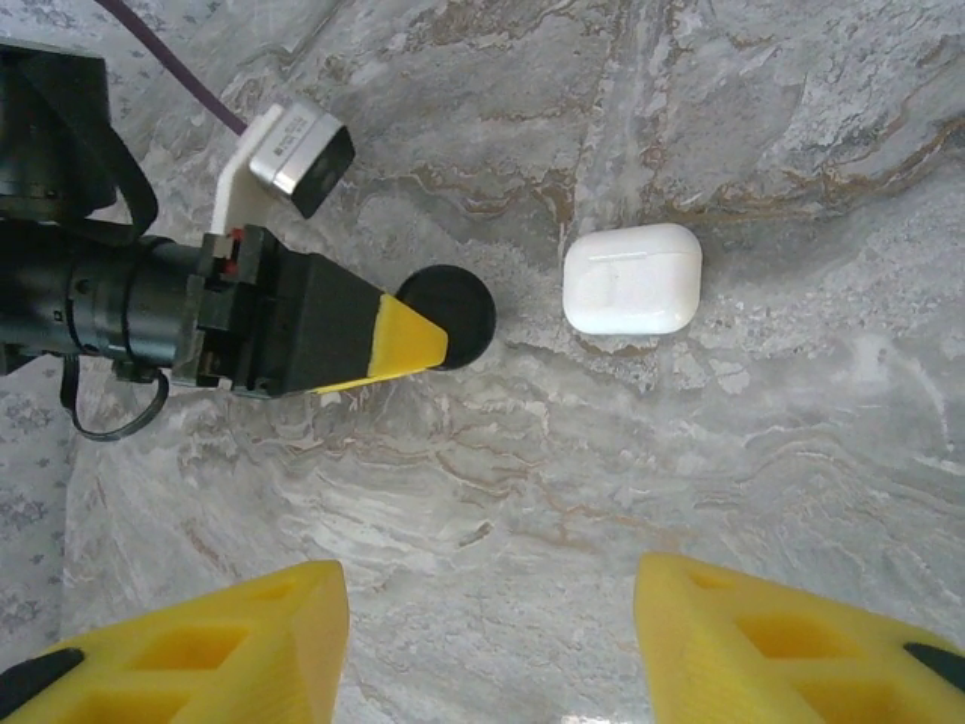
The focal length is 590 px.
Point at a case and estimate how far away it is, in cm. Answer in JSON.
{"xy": [634, 278], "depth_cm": 23.7}
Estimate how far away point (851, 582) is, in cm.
19.7
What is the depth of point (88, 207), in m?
0.241
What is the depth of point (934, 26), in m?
0.198
